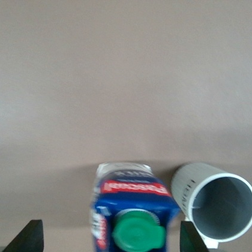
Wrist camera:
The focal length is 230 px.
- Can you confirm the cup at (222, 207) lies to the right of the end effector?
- yes
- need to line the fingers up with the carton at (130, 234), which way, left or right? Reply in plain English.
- The lateral correction needed for the carton at (130, 234) is to the right.
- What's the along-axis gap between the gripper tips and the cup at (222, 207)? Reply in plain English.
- Depth-wise, along the approach, the cup at (222, 207) lies in front of the fingers by 15.3 centimeters.
